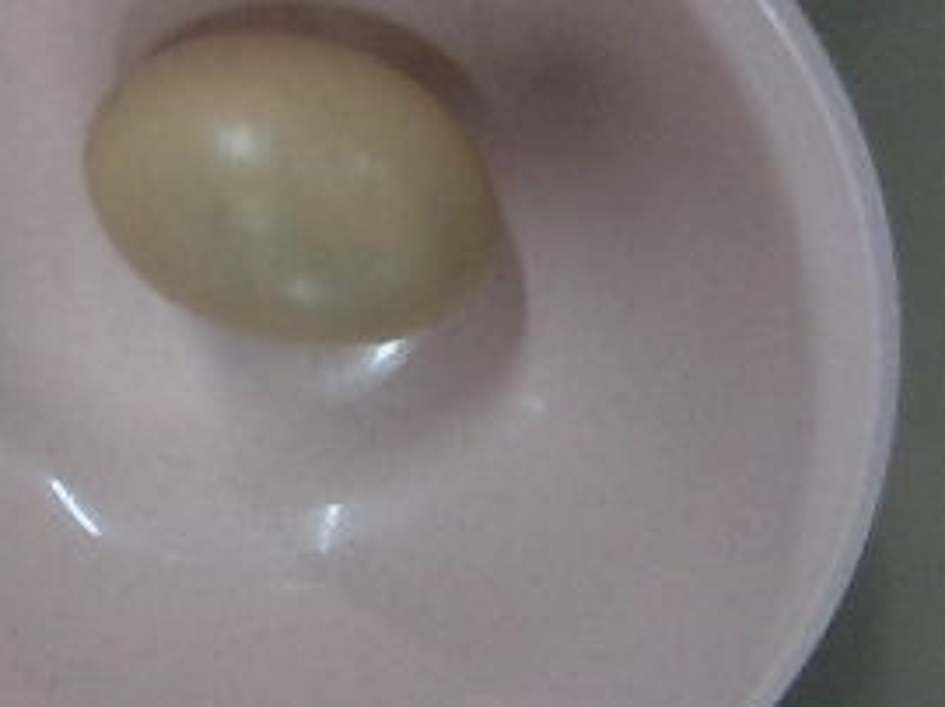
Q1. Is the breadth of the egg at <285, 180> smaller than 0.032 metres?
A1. No.

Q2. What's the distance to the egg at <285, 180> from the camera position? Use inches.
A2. ~8.1 inches.

